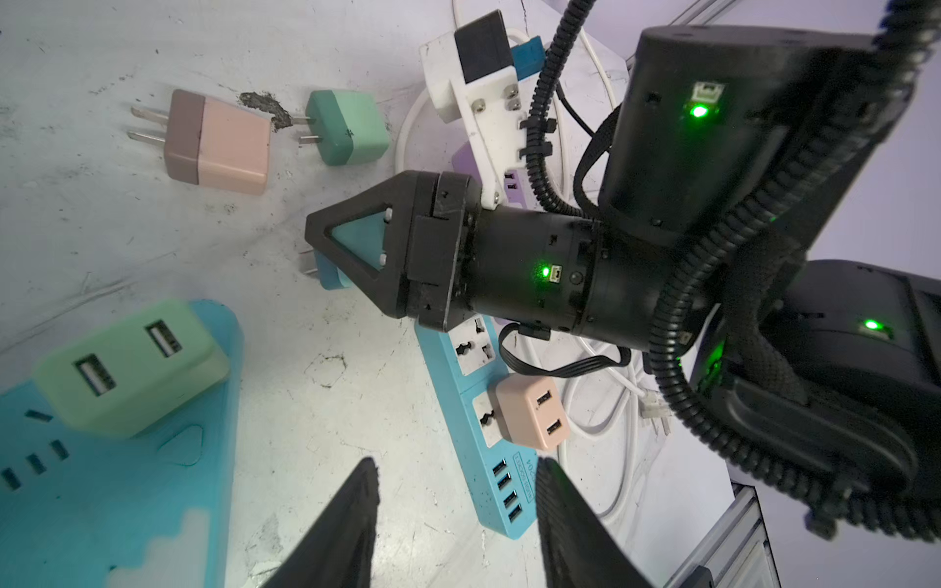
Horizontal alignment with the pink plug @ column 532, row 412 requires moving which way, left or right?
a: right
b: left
a
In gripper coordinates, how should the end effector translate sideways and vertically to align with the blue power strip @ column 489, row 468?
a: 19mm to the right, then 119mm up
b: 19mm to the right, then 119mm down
b
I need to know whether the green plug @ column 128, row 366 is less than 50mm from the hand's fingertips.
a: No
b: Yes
a
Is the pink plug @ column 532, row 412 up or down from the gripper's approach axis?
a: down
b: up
a
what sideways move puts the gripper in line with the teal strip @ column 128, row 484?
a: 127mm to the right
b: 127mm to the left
b
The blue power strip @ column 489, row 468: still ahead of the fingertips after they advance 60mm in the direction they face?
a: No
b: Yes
b
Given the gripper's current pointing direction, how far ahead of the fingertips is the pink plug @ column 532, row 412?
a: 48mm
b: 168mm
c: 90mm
c
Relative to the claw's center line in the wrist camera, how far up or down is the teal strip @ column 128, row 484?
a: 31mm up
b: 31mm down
b
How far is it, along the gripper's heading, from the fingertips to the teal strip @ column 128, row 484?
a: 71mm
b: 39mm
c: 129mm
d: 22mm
d
